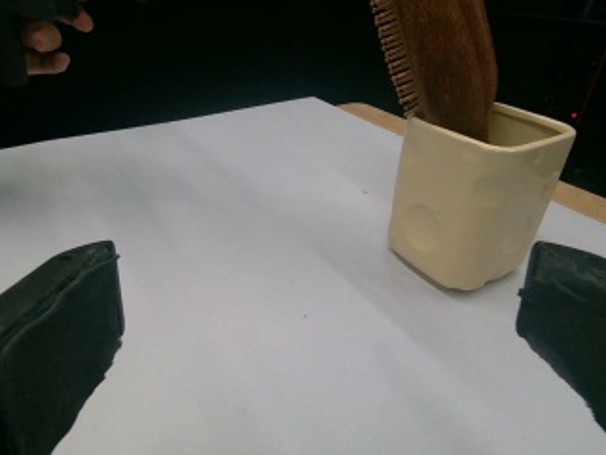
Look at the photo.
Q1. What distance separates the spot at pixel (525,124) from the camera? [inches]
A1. The depth is 11.2 inches.

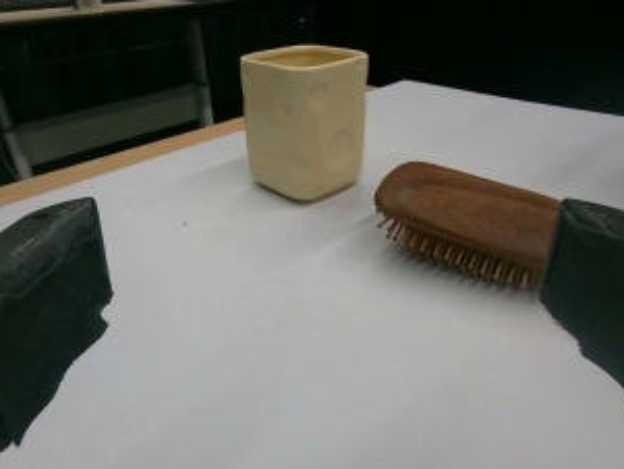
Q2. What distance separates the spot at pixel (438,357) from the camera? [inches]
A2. The depth is 9.2 inches.

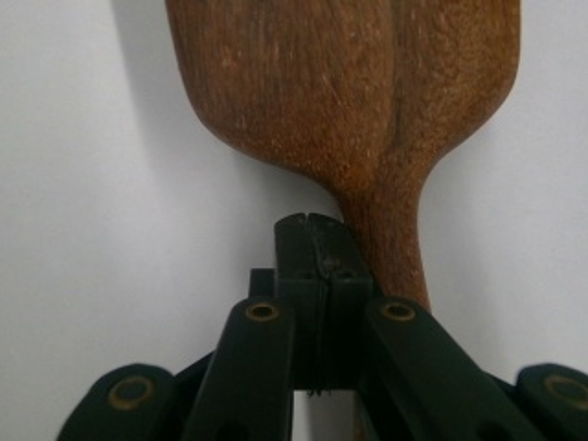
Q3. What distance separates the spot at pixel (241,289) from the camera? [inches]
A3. The depth is 4.6 inches.

